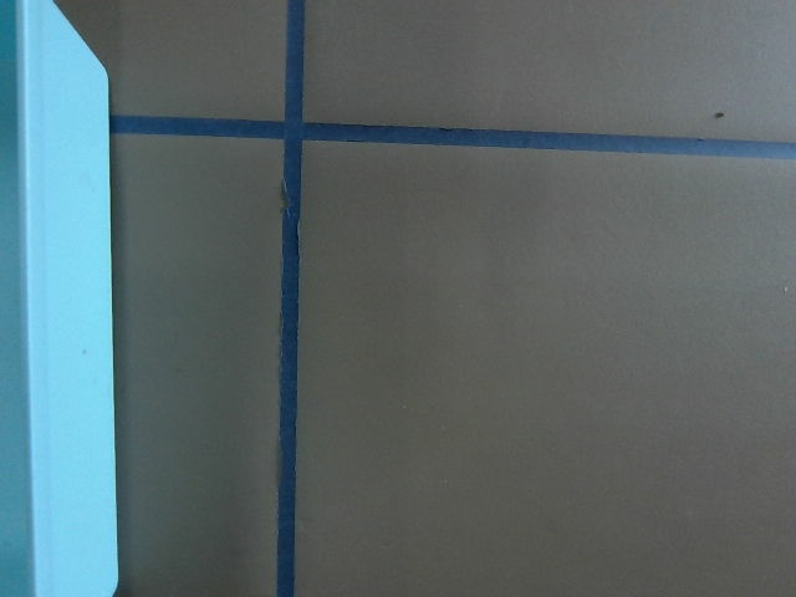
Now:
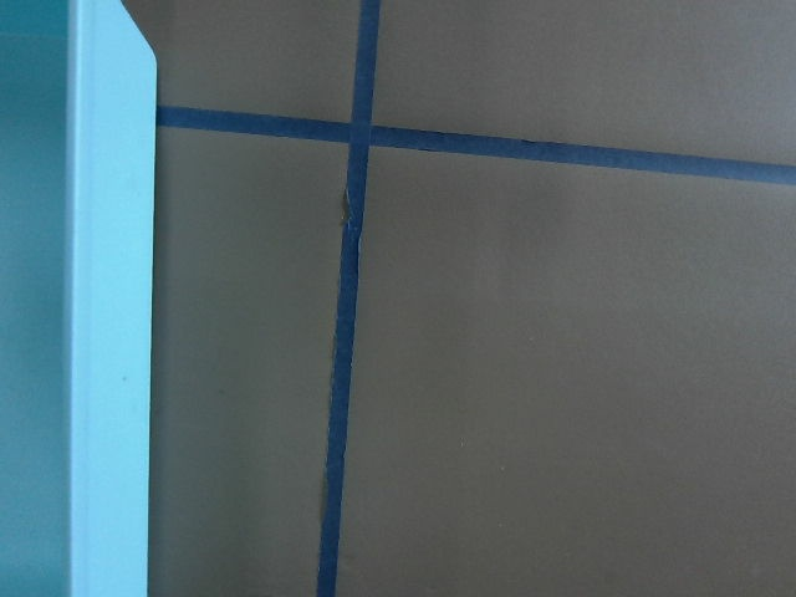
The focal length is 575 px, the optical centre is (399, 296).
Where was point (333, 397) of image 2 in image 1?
[283, 369]
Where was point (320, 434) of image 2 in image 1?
[272, 404]
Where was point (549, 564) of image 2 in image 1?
[493, 516]
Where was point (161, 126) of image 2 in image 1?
[115, 133]
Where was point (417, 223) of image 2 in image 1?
[349, 207]
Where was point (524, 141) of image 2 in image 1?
[440, 129]
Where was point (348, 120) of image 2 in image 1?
[282, 118]
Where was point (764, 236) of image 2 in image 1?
[666, 202]
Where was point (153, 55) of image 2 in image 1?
[104, 69]
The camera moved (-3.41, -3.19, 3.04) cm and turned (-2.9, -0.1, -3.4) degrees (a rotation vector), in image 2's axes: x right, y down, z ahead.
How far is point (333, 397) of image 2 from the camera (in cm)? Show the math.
Same point in image 1: (283, 369)
Lens distortion: small
Without the rotation = (283, 369) rotated by (2.9, 0.1, 3.4) degrees = (281, 333)
Shift in y = 333 - 397 = -64 px
Pixels from centre = 333 - 296 = 37 px
Depth = (focal length × move down - pixels from centre × move ahead) / shift = (575 × (-3.19) - 37 × 3.04) / (-64) = (-1834.25 - 112.48) / (-64) = -1946.73 / (-64) = 30.4 cm
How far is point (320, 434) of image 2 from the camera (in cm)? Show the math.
Same point in image 1: (272, 404)
Lens distortion: small
Without the rotation = (272, 404) rotated by (2.9, 0.1, 3.4) degrees = (269, 367)
Shift in y = 367 - 434 = -67 px
Pixels from centre = 367 - 296 = 71 px
Depth = (focal length × move down - pixels from centre × move ahead) / shift = (575 × (-3.19) - 71 × 3.04) / (-67) = (-1834.25 - 215.84) / (-67) = -2050.09 / (-67) = 30.6 cm
